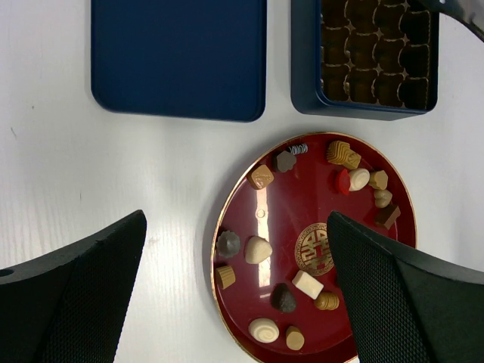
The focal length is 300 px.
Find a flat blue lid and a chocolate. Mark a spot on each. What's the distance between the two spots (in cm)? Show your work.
Flat blue lid: at (179, 57), depth ≈ 32.5 cm
Chocolate: at (257, 250), depth ≈ 34.4 cm
Gap in the image plane ≈ 23.3 cm
Depth gap = 34.4 - 32.5 = 1.9 cm
Total distance = sqrt(gap in the image plane^2 + depth gap^2) = sqrt(23.3^2 + 1.9^2) = 23.4 cm
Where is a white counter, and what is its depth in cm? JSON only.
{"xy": [61, 174], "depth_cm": 28.9}
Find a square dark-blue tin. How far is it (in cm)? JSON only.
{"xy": [304, 68], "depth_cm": 34.3}
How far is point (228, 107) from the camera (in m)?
0.346
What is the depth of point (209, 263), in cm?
34.2
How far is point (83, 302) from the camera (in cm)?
9.0
